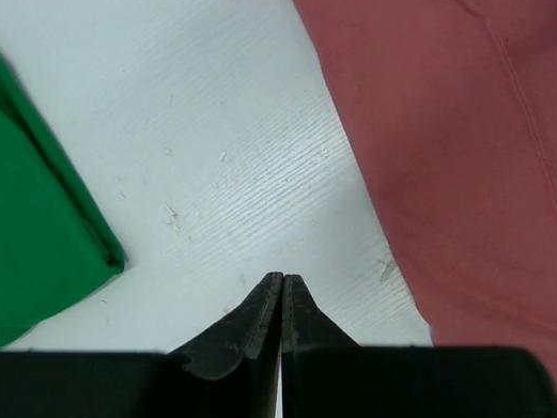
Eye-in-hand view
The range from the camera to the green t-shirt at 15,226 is thirty-two centimetres.
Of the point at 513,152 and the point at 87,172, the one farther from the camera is the point at 87,172.
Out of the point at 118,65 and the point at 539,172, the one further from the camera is the point at 118,65.
